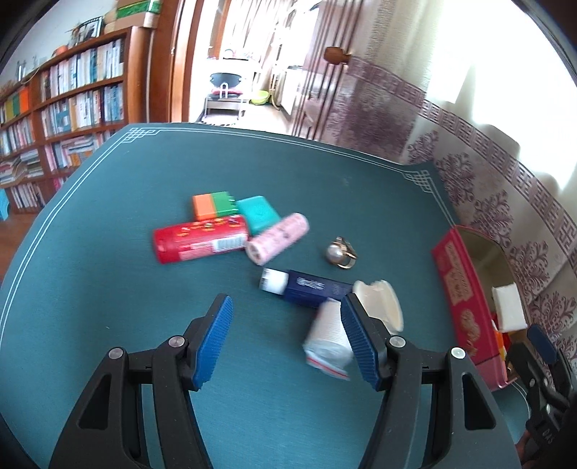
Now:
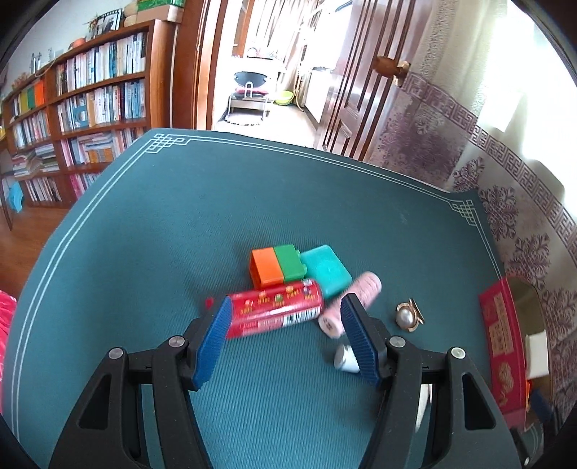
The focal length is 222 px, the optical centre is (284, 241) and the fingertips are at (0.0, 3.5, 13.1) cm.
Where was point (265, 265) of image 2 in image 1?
[201, 204]
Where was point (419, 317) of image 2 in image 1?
[349, 252]
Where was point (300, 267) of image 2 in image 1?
[230, 206]
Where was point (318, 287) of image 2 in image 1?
[246, 222]
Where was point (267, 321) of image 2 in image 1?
[200, 244]
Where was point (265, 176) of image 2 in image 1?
[219, 153]
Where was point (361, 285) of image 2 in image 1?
[286, 222]
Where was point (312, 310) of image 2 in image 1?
[237, 236]
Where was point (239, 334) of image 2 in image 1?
[177, 256]
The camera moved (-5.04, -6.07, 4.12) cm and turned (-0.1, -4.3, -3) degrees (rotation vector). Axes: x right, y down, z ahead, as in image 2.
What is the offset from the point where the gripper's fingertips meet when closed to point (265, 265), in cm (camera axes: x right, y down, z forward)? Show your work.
Same point in image 1: (201, 204)
Lens distortion: small
Corrected for the turn = (201, 204) rotated by (0.1, 4.3, 3) degrees = (221, 201)
Disparity in y = 201 − 265 = -64 px
Pixels from centre = 201 − 241 = -40 px
Depth = (focal length × move down − pixels from centre × move ahead) ÷ disparity = (222 × (-6.07) − (-40) × 4.12) ÷ (-64) = (-1347.54 − (-164.8)) ÷ (-64) = -1182.74 ÷ (-64) = 18.5 cm
Right of the camera = (x − centre x) × depth ÷ focal length = (265 − 284) × 18.5 ÷ 222 = -1.6 cm
Down from the camera = (y − centre y) × depth ÷ focal length = (265 − 241) × 18.5 ÷ 222 = 2.0 cm
Offset = (right, down, depth) − fingertips = (-1.6, 2.0, 18.5) − (0.0, 3.5, 13.1) = (-1.6, -1.5, 5.4) cm
If I closed now, would that point be between the fingertips? no
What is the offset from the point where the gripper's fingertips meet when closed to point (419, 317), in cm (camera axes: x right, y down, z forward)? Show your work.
Same point in image 1: (349, 252)
Lens distortion: too large to triangulate
Estimated depth ≈ 19.8 cm
Right of the camera ≈ 14.5 cm
Down from the camera ≈ 8.2 cm
Offset = (right, down, depth) − fingertips = (14.5, 8.2, 19.8) − (0.0, 3.5, 13.1) = (14.5, 4.7, 6.7) cm
If I closed now, would that point be between the fingertips? no
